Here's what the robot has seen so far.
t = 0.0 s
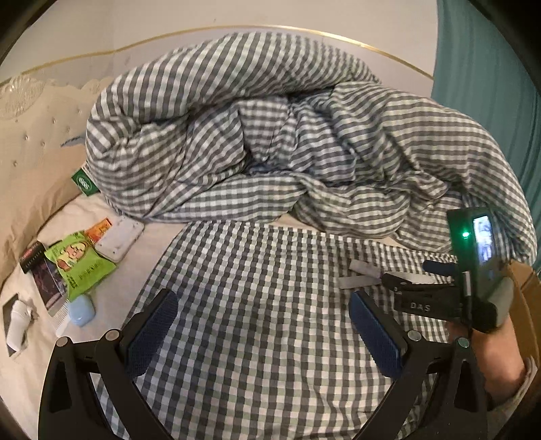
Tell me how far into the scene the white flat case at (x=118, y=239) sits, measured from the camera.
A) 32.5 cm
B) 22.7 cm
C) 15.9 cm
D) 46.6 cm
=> A
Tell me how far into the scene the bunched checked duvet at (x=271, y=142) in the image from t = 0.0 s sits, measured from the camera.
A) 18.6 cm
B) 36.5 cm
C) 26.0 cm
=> B
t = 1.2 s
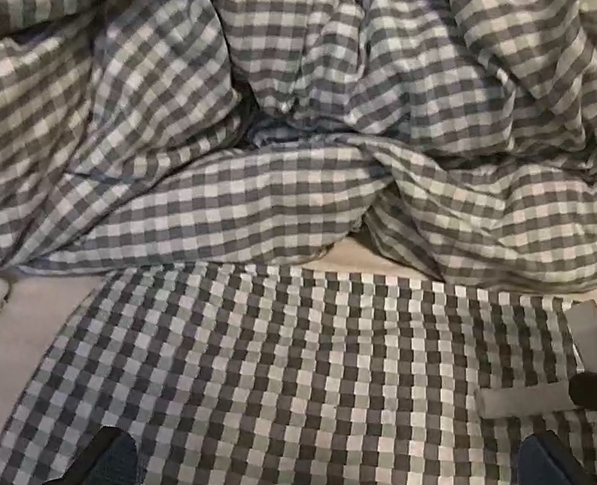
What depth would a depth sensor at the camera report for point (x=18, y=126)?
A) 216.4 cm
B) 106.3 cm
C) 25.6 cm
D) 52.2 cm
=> C
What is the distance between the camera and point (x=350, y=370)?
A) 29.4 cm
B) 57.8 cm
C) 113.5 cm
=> A
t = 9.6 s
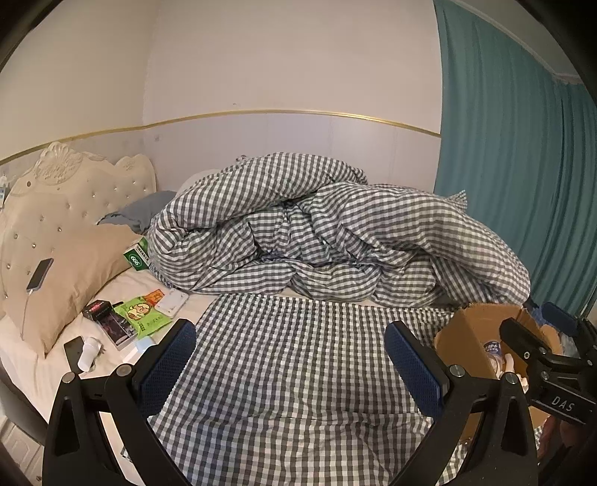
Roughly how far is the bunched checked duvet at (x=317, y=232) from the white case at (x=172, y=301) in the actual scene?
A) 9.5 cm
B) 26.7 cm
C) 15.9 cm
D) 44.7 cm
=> D
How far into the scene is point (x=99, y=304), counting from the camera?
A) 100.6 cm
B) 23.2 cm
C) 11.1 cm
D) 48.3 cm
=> D
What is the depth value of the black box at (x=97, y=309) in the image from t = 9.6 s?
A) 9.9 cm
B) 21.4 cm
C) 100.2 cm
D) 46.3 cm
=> D
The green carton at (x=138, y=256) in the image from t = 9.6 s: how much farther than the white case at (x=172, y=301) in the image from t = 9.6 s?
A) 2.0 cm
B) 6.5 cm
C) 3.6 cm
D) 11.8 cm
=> D
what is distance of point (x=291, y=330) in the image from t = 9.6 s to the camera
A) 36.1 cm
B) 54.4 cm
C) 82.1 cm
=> B
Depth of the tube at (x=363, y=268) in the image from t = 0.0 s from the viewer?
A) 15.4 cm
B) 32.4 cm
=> B
